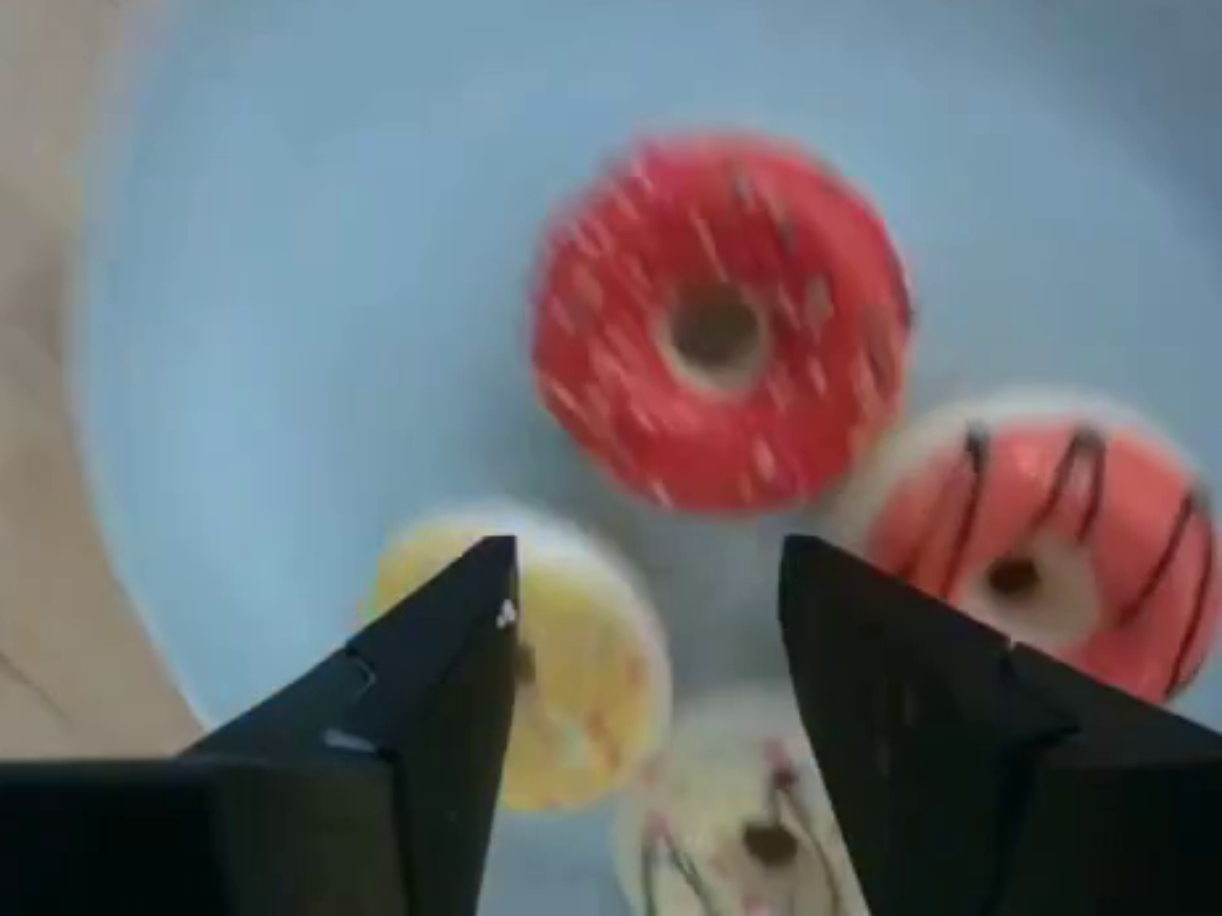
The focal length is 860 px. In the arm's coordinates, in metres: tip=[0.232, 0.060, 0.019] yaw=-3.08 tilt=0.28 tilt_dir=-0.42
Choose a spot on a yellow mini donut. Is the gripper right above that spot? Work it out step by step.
Yellow mini donut: pixel (592, 708)
Spot straight below the gripper: (694, 520)
Offset right in the picture ≈ -0.009 m
Offset up in the picture ≈ -0.020 m
Picture right, in the arm's axes = (cos(yaw), sin(yaw)) = (cos(-3.08), sin(-3.08)) = (-0.998, -0.062)
Picture up, in the arm's axes = (-sin(yaw), cos(yaw)) = (0.062, -0.998)
Move = offset right · picture right + offset up · picture up = -0.009 · (-0.998, -0.062) + (-0.020) · (0.062, -0.998) = (0.008, 0.021) m
Target = tip + move = (0.232, 0.060) + (0.008, 0.021) = (0.240, 0.081) m
Length of the move = √(0.008² + 0.021²) = 0.022 m
Lined up (within 0.02 m)? 0.022 ≥ 0.02, so no
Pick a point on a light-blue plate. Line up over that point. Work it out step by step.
Light-blue plate: pixel (1130, 135)
Spot straight below the gripper: (694, 520)
Offset right in the picture ≈ 0.055 m
Offset up in the picture ≈ 0.057 m
Picture right, in the arm's axes = (cos(yaw), sin(yaw)) = (cos(-3.08), sin(-3.08)) = (-0.998, -0.062)
Picture up, in the arm's axes = (-sin(yaw), cos(yaw)) = (0.062, -0.998)
Move = offset right · picture right + offset up · picture up = 0.055 · (-0.998, -0.062) + 0.057 · (0.062, -0.998) = (-0.051, -0.060) m
Target = tip + move = (0.232, 0.060) + (-0.051, -0.060) = (0.181, 0.000) m
Length of the move = √((-0.051)² + (-0.060)²) = 0.079 m
Lined up before the move (within 0.02 m)? 0.079 ≥ 0.02, so no
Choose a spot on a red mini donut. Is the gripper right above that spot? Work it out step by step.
Red mini donut: pixel (721, 299)
Spot straight below the gripper: (694, 520)
Offset right in the picture ≈ 0.005 m
Offset up in the picture ≈ 0.036 m
Picture right, in the arm's axes = (cos(yaw), sin(yaw)) = (cos(-3.08), sin(-3.08)) = (-0.998, -0.062)
Picture up, in the arm's axes = (-sin(yaw), cos(yaw)) = (0.062, -0.998)
Move = offset right · picture right + offset up · picture up = 0.005 · (-0.998, -0.062) + 0.036 · (0.062, -0.998) = (-0.003, -0.036) m
Target = tip + move = (0.232, 0.060) + (-0.003, -0.036) = (0.229, 0.024) m
Length of the move = √((-0.003)² + (-0.036)²) = 0.036 m
Lined up (within 0.02 m)? 0.036 ≥ 0.02, so no
